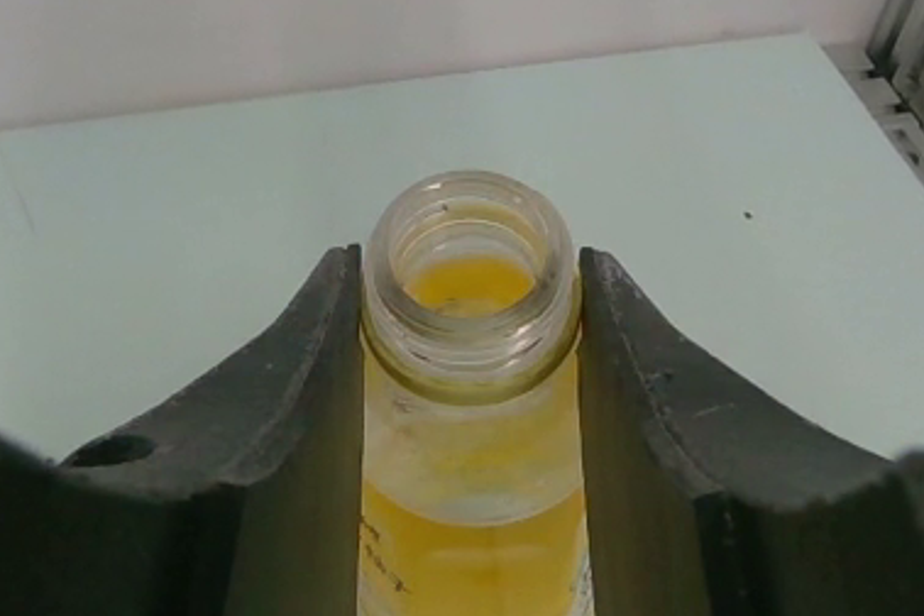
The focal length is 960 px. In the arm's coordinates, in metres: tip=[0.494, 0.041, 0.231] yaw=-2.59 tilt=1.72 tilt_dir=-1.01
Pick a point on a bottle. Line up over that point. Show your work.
Bottle: pixel (477, 590)
Where the gripper would land: (477, 275)
Error right in the image: about 0.001 m
Error up in the image: about -0.025 m
Image right, in the arm's axes = (cos(yaw), sin(yaw)) = (cos(-2.59), sin(-2.59)) = (-0.852, -0.524)
Image up, in the arm's axes = (-sin(yaw), cos(yaw)) = (0.524, -0.852)
Move = error right * image right + error up * image up = 0.001 * (-0.852, -0.524) + (-0.025) * (0.524, -0.852) = (-0.014, 0.021) m
Target = tip + move = (0.494, 0.041) + (-0.014, 0.021) = (0.480, 0.062) m
Distance to move = sqrt((-0.014)^2 + 0.021^2) = 0.025 m
Lined up already (within 0.02 m)? 0.025 >= 0.02, so no
